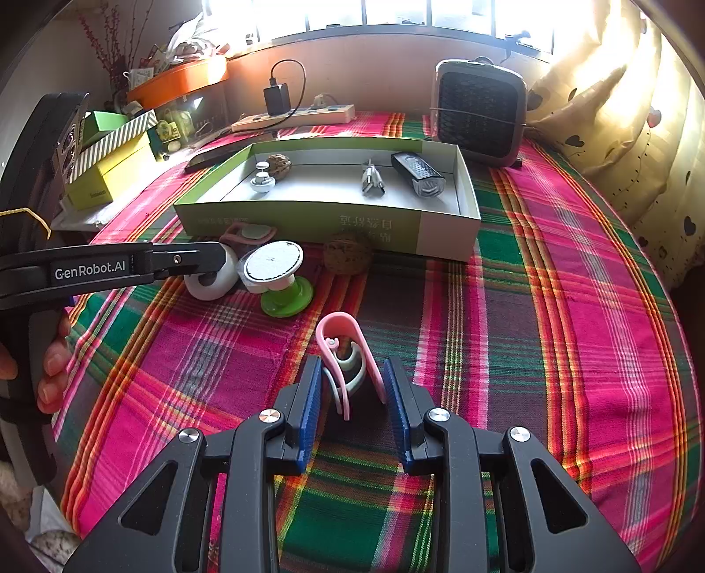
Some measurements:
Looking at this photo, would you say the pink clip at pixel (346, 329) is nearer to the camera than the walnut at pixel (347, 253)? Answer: Yes
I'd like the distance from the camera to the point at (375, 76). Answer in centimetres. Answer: 45.2
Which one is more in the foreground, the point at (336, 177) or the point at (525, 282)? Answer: point at (525, 282)
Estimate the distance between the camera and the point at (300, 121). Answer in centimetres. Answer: 43.1
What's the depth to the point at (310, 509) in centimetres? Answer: 8.7
